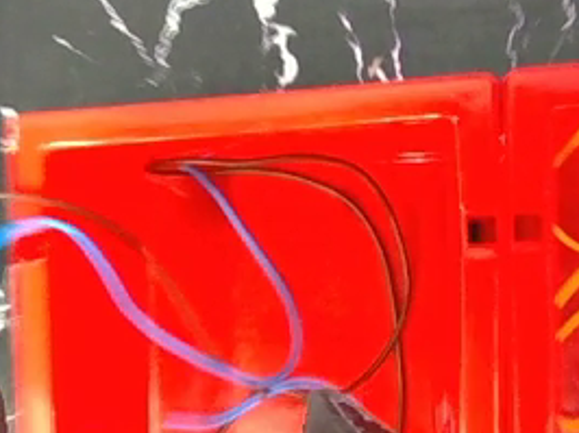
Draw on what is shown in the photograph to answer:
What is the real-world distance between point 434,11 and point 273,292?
3.98 inches

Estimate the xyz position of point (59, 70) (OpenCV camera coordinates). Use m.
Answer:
(-0.082, -0.052, 0.300)

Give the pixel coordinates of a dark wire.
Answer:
(410, 264)

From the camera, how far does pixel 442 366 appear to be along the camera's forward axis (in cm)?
27.1

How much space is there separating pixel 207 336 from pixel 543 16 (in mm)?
143

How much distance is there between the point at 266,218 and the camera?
0.282 meters

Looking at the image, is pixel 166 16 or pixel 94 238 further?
pixel 166 16

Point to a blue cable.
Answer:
(142,323)

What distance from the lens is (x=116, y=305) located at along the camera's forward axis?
254mm

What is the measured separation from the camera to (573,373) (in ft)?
0.870

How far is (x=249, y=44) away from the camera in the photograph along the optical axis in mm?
290

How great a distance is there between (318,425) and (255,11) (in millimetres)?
185

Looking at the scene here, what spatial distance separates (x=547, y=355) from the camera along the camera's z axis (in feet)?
0.648

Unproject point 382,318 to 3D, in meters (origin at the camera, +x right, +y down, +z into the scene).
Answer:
(0.029, 0.033, 0.275)

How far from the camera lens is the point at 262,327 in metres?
0.282

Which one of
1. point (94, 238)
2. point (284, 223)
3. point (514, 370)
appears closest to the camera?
point (514, 370)

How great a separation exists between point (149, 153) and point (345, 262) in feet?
0.272

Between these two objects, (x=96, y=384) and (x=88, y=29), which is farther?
(x=88, y=29)

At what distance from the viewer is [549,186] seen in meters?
0.199
